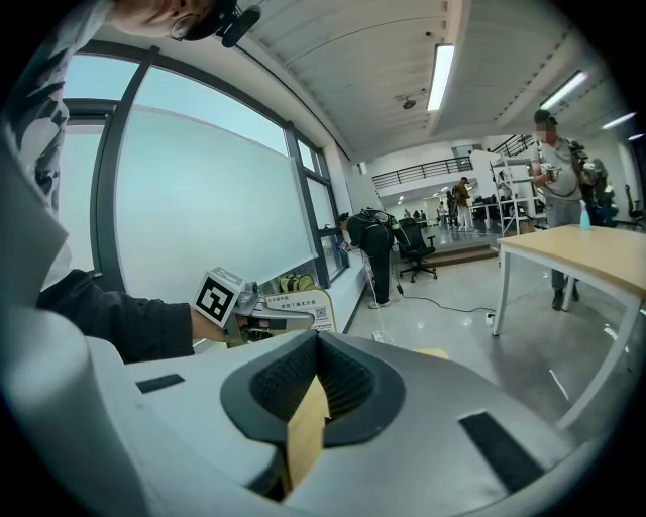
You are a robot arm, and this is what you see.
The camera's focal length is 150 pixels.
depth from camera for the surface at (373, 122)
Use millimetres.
roughly 2091 millimetres
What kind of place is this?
A large indoor workspace or lab
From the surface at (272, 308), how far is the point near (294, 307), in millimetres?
roughly 38 millimetres
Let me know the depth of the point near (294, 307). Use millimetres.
roughly 258 millimetres
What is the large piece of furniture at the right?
It is a table with a light wood top and pale legs.
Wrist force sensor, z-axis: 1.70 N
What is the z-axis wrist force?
1.70 N
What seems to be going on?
Holding a thin tan piece in the gripper
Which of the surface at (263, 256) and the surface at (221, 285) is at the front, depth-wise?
the surface at (221, 285)
